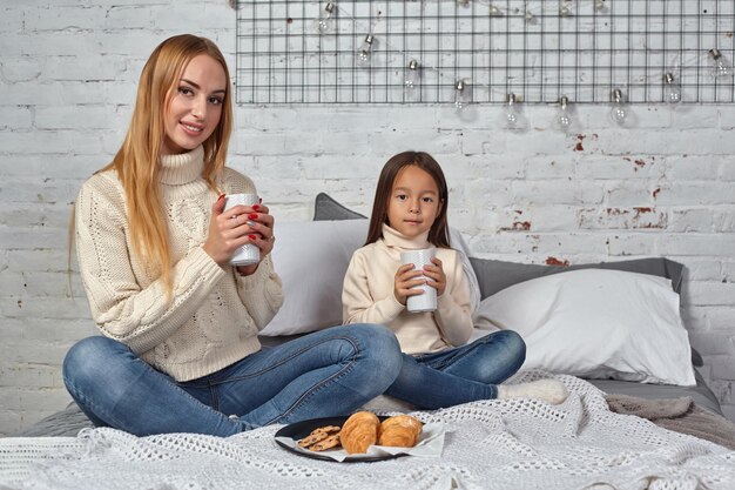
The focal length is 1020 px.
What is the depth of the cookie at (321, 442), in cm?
155.5
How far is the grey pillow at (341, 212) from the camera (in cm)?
284.8
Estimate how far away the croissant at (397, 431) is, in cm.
154.7
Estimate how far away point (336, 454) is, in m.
1.632
